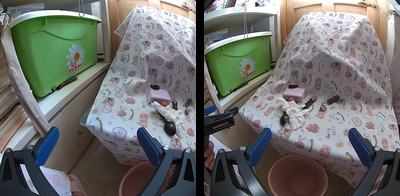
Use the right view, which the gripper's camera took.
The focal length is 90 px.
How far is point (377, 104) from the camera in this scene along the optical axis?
0.272m

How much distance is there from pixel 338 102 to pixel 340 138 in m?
0.144

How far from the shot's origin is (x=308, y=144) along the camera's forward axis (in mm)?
188

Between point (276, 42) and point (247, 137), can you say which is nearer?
point (247, 137)

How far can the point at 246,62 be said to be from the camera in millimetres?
416

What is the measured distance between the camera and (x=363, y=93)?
0.283m

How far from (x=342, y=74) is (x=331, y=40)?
0.508ft

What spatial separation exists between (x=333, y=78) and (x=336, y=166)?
1.087 feet

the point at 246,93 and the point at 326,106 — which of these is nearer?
the point at 326,106

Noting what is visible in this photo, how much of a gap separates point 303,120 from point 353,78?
0.218 meters

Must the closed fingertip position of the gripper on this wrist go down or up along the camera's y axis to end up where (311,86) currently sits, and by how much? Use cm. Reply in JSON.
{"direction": "up", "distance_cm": 8.4}

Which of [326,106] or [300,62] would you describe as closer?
[326,106]

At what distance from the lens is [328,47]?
0.981 feet

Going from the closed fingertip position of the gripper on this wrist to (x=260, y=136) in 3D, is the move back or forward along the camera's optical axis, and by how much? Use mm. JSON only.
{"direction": "back", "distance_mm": 43}

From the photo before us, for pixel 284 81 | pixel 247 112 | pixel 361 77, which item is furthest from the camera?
pixel 284 81

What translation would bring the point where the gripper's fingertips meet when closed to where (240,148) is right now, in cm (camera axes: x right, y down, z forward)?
(-7.2, 0.4, -6.3)

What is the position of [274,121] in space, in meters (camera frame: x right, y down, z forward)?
(-0.079, 0.067, 0.255)

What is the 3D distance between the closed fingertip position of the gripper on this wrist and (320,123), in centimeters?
12.1

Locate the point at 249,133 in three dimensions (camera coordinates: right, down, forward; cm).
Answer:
(-33.6, 21.6, 47.9)

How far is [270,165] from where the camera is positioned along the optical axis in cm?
47.2

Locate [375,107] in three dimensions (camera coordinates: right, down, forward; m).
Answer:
(0.277, 0.033, 0.267)

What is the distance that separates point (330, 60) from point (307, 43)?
149mm

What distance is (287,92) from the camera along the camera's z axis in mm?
330

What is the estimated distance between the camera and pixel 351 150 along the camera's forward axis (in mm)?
161

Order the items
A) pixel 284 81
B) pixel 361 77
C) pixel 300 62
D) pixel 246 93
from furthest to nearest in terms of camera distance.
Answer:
pixel 246 93
pixel 284 81
pixel 300 62
pixel 361 77

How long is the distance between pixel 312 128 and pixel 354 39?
38.5 centimetres

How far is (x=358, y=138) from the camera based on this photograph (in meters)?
0.074
